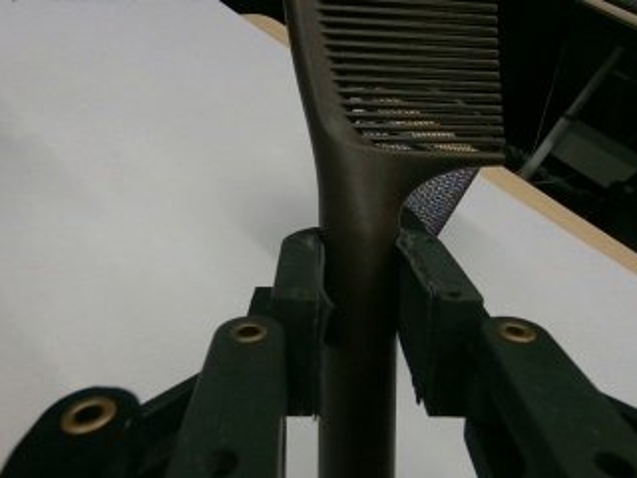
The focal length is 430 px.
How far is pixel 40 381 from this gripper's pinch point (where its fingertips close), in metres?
0.16

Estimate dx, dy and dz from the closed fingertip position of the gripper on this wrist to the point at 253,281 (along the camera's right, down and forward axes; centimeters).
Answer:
(-4.8, 1.9, 14.6)

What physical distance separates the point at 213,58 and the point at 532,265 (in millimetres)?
366

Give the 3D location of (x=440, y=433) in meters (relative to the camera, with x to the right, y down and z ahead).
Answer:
(0.063, 0.100, 0.222)

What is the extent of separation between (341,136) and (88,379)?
174 mm

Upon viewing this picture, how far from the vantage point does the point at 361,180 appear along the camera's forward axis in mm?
83

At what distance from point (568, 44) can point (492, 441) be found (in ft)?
6.07

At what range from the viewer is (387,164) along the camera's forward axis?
83 millimetres

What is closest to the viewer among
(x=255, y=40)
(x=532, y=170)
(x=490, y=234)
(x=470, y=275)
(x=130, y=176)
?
(x=130, y=176)

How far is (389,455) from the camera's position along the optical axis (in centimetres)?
8.6

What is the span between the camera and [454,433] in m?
0.22

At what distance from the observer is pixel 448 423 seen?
228 mm

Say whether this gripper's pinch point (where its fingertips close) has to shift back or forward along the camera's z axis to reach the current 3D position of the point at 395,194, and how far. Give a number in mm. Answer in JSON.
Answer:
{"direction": "back", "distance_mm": 28}

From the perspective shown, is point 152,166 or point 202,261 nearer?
point 202,261

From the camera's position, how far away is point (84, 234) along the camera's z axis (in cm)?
24.8

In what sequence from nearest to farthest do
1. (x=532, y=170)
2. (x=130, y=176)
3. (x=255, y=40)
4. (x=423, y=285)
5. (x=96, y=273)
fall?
(x=423, y=285)
(x=96, y=273)
(x=130, y=176)
(x=255, y=40)
(x=532, y=170)

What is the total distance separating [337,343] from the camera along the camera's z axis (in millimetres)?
87

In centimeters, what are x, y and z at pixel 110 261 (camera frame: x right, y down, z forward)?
(-11.5, 1.3, 24.0)

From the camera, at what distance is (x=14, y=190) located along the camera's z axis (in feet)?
0.84

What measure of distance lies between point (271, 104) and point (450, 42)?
1.141 feet

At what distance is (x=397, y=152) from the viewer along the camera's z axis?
8.4 centimetres

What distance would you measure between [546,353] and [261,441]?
0.04 meters

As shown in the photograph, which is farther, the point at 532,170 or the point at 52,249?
the point at 532,170

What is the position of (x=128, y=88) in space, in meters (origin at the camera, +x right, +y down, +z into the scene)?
(-0.161, -0.128, 0.367)

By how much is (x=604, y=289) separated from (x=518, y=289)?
90 millimetres

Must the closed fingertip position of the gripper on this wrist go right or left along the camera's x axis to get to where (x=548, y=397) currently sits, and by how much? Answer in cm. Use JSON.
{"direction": "right", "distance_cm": 1.9}

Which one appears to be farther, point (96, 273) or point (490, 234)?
point (490, 234)
